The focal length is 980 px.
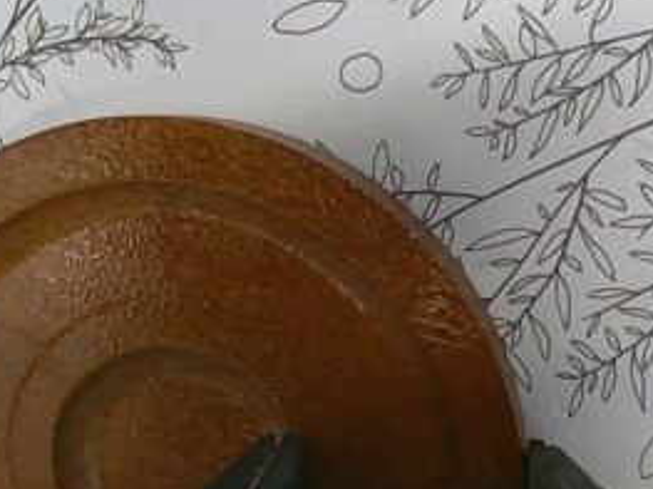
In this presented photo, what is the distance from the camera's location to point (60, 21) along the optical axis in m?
0.159

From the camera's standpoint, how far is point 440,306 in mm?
138

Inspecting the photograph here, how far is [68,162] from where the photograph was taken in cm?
14.7

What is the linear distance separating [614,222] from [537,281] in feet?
0.047

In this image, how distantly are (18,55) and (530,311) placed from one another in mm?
89

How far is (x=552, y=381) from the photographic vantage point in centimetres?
14.5

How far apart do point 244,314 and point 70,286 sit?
2.7 cm

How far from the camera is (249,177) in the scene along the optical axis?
5.56 inches

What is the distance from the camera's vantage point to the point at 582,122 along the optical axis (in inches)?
5.53

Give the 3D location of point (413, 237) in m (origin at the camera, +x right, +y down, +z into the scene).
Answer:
(0.012, -0.001, 0.138)

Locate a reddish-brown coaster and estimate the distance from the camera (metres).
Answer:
[145, 413], 0.155 metres

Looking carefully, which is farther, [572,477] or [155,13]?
[155,13]

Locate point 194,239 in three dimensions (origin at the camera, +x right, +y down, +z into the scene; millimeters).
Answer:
(-19, 0, 146)

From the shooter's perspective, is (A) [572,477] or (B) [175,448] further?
(B) [175,448]

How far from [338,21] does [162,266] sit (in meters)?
0.045

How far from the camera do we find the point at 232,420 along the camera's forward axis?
0.497 ft

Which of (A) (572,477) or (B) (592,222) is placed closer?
(A) (572,477)

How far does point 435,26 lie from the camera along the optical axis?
5.69 inches
